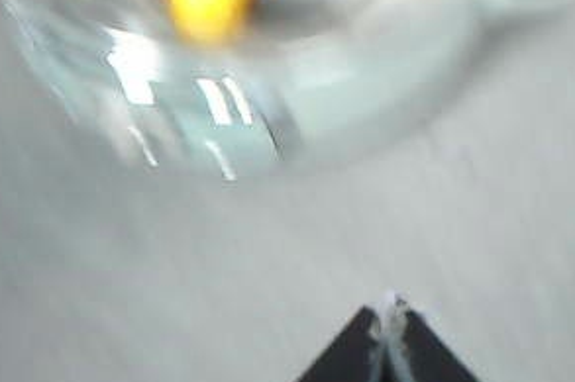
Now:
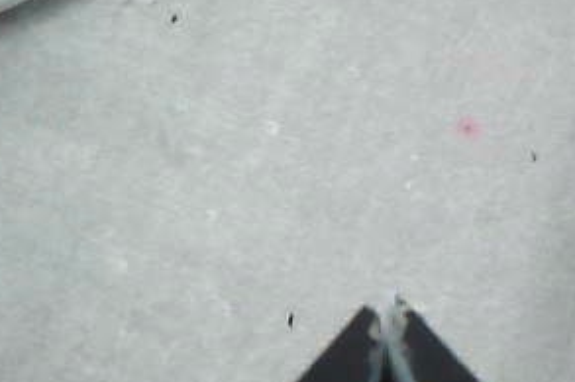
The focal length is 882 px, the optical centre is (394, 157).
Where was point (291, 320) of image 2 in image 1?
out of view
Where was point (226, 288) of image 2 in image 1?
out of view
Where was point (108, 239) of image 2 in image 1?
out of view
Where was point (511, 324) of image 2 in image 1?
out of view
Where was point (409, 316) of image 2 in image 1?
on the gripper
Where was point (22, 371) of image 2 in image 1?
out of view
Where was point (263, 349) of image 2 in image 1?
out of view
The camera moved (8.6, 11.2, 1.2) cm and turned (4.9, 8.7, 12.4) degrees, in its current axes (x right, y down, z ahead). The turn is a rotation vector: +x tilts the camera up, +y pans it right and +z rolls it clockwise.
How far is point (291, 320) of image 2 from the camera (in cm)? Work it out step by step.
Match in image 1: out of view, so can't triangulate
Depth by eye ≈ 40.6 cm
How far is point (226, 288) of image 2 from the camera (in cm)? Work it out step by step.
Match in image 1: out of view, so can't triangulate
Depth by eye ≈ 40.4 cm
